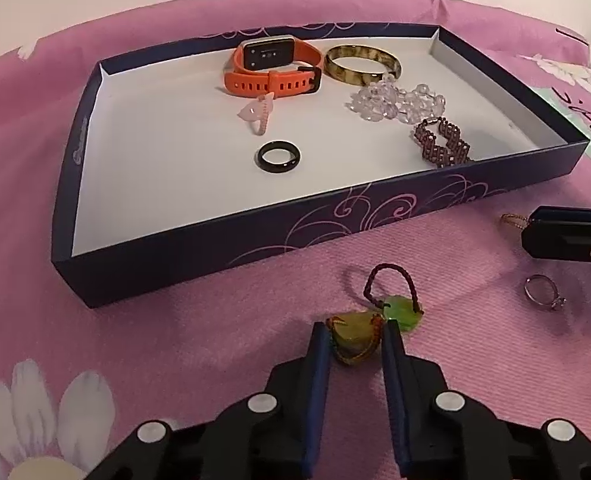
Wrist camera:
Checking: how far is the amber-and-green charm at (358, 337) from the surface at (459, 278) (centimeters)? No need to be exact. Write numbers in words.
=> six centimetres
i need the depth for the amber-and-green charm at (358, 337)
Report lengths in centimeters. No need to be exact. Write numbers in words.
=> twelve centimetres
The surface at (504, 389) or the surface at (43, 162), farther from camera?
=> the surface at (43, 162)
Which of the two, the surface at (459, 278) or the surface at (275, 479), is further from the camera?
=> the surface at (459, 278)
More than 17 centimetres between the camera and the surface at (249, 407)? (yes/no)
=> no
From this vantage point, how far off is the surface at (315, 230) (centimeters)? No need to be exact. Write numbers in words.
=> fifteen centimetres
